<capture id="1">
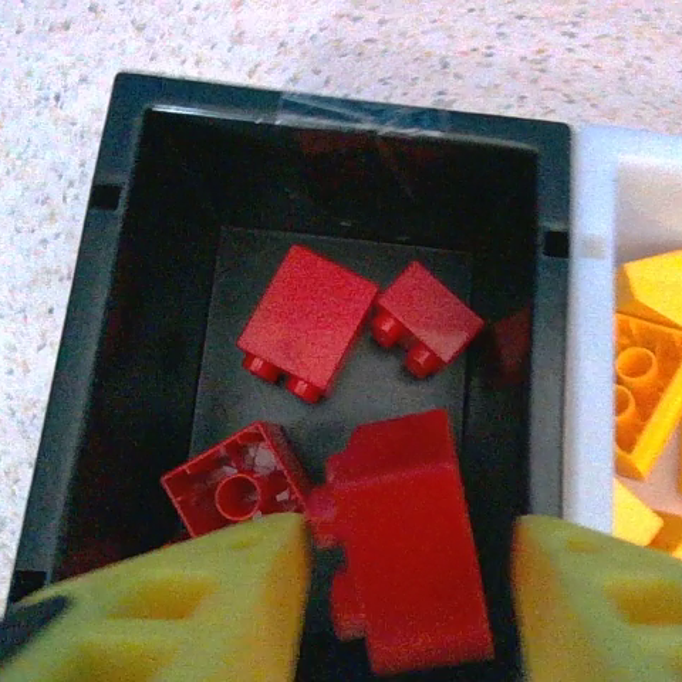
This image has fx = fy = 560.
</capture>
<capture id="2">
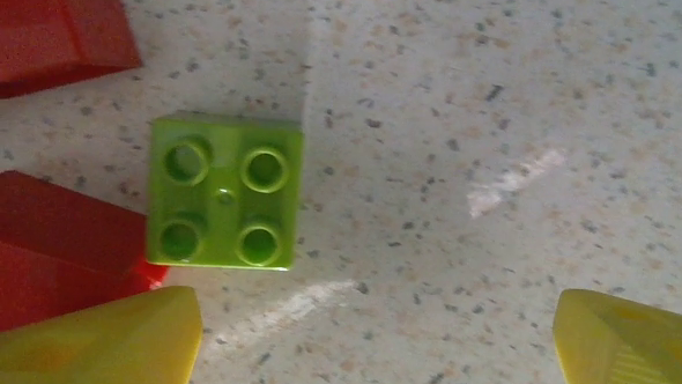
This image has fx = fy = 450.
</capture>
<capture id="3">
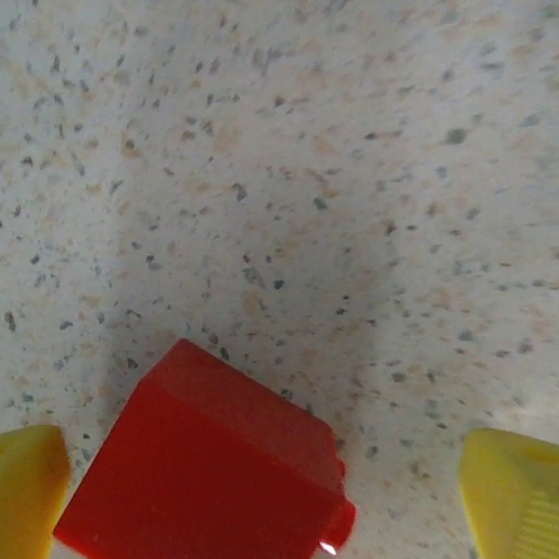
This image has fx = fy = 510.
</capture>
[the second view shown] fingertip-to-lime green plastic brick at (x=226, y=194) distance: 40 mm
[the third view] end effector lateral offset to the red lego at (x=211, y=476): Left: 8 mm
